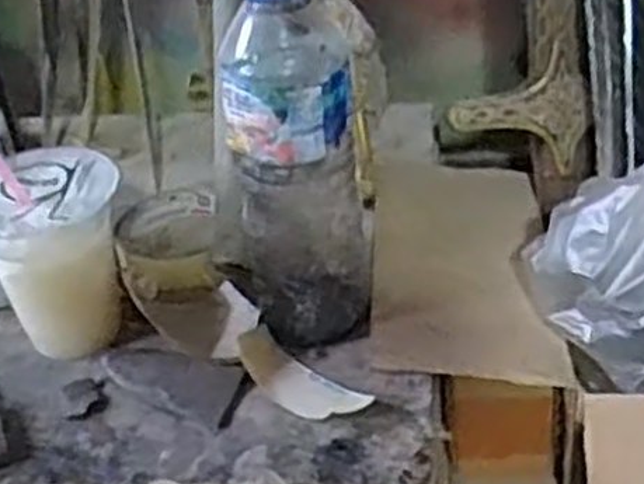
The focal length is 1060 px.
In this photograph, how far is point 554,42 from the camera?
2.303 ft

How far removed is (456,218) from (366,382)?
17.9 centimetres

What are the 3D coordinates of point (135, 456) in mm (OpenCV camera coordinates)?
(-98, 113, 557)

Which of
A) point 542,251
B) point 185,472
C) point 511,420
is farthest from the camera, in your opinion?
point 511,420

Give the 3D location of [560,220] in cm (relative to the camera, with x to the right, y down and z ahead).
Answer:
(13.2, -1.2, 58.8)

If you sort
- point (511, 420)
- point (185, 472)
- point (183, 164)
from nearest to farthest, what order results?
point (185, 472), point (511, 420), point (183, 164)

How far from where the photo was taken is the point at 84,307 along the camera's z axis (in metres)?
0.614

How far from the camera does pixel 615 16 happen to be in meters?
0.675

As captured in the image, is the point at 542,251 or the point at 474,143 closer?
the point at 542,251

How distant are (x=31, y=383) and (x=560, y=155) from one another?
36.8 centimetres

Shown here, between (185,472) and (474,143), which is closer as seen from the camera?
(185,472)

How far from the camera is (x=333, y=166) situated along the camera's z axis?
1.827 ft

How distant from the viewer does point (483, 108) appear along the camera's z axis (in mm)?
708

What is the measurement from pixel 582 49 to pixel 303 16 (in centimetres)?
24.8

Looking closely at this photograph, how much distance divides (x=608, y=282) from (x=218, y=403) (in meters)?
0.220

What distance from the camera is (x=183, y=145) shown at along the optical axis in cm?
83.2

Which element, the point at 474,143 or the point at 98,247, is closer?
the point at 98,247

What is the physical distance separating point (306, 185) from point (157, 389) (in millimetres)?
144

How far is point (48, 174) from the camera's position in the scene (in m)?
0.610

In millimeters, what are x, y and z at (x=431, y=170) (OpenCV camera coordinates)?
(79, -52, 767)

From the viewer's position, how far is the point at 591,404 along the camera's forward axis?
1.886 ft

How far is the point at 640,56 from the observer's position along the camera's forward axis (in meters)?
0.666

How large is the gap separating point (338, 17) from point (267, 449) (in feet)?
0.907
